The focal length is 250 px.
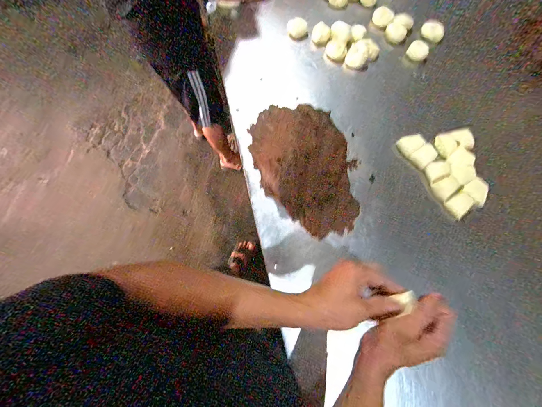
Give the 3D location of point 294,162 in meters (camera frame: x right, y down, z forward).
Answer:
(0.051, -0.089, 0.557)

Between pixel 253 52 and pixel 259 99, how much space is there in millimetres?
157

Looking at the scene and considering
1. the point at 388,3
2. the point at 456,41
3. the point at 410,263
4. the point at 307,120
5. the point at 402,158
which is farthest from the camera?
the point at 388,3

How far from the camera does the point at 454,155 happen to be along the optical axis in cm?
61.8

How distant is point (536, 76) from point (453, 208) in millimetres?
357

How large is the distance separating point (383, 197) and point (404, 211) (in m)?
0.053

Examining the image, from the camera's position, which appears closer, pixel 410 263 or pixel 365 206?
pixel 410 263

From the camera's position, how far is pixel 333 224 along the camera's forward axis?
569 millimetres

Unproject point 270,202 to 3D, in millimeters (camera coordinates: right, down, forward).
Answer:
(0, -2, 591)

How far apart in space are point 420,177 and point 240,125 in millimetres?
464

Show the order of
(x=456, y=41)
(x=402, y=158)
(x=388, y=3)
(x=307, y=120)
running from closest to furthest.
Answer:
(x=307, y=120), (x=402, y=158), (x=456, y=41), (x=388, y=3)

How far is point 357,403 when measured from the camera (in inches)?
12.67

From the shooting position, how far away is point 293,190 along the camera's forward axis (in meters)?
0.570

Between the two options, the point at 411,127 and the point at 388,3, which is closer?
the point at 411,127

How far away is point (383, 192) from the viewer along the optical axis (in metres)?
0.602

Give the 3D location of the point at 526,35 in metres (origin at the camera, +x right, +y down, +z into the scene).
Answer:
(0.602, -0.395, 0.600)

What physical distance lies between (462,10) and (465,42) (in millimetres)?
83

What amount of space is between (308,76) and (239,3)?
0.349 m

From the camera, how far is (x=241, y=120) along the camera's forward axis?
25.92 inches

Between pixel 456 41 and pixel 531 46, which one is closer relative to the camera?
pixel 531 46

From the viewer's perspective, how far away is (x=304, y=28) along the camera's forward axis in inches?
28.05

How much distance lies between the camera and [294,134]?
0.561 metres

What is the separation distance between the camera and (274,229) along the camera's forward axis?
57.2 cm
